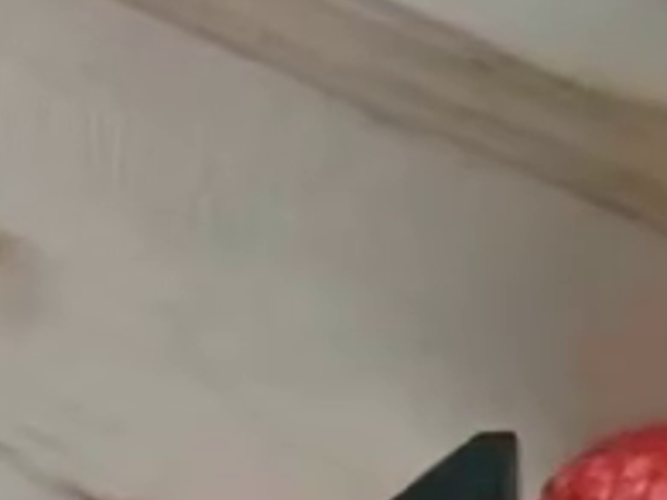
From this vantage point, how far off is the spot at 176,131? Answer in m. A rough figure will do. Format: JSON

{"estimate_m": 0.13}

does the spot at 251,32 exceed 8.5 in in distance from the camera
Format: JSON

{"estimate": false}

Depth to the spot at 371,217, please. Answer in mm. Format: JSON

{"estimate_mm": 122}

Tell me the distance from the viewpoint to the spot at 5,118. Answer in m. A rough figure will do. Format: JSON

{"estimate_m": 0.14}

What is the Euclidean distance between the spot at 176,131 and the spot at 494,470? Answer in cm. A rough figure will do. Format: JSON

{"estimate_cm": 6}

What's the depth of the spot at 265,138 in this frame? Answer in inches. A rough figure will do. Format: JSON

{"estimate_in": 5}

